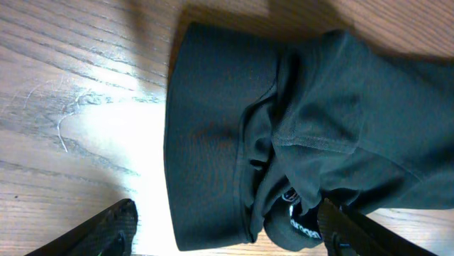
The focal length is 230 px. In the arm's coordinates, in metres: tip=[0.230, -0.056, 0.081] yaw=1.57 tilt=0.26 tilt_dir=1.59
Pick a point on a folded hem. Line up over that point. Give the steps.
Folded hem: at (206, 142)
Spot straight below the gripper: (198, 126)
Error right in the image: about 0.005 m
Error up in the image: about -0.012 m
Image right, in the arm's axes = (cos(yaw), sin(yaw)) = (cos(1.57), sin(1.57)) = (0.001, 1.000)
Image up, in the arm's axes = (-sin(yaw), cos(yaw)) = (-1.000, 0.001)
Move = error right * image right + error up * image up = 0.005 * (0.001, 1.000) + (-0.012) * (-1.000, 0.001) = (0.012, 0.005) m
Target = tip + move = (0.230, -0.056) + (0.012, 0.005) = (0.242, -0.051) m
Distance to move = sqrt(0.012^2 + 0.005^2) = 0.013 m
Already lined up (within 0.02 m)? 0.013 < 0.02, so yes
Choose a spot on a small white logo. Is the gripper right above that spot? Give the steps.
Small white logo: at (301, 227)
Spot straight below the gripper: (198, 126)
Error right in the image: about 0.085 m
Error up in the image: about -0.099 m
Image right, in the arm's axes = (cos(yaw), sin(yaw)) = (cos(1.57), sin(1.57)) = (0.001, 1.000)
Image up, in the arm's axes = (-sin(yaw), cos(yaw)) = (-1.000, 0.001)
Move = error right * image right + error up * image up = 0.085 * (0.001, 1.000) + (-0.099) * (-1.000, 0.001) = (0.099, 0.085) m
Target = tip + move = (0.230, -0.056) + (0.099, 0.085) = (0.329, 0.029) m
Distance to move = sqrt(0.099^2 + 0.085^2) = 0.130 m
Lined up (within 0.02 m)? 0.130 >= 0.02, so no
